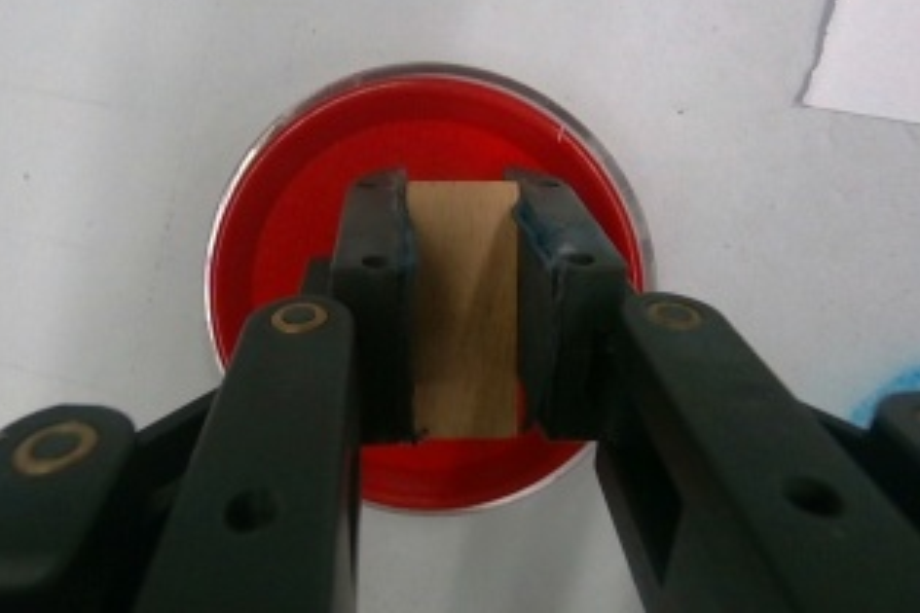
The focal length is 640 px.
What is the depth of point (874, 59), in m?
0.109
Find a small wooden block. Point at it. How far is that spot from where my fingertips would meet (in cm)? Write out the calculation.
Where the fingertips would meet: pixel (449, 235), depth ≈ 10.8 cm
Small wooden block: pixel (462, 307), depth ≈ 9.4 cm
Forward = object depth - fingertip depth = 9.4 - 10.8 = -1.4 cm
Right of the fingertips ≈ 0.1 cm
Down from the fingertips ≈ 1.1 cm
Total distance = sqrt(forward^2 + right^2 + down^2) = sqrt((-1.4)^2 + 0.1^2 + 1.1^2) = 1.8 cm
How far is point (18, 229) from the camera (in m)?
0.135
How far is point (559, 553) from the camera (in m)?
0.128
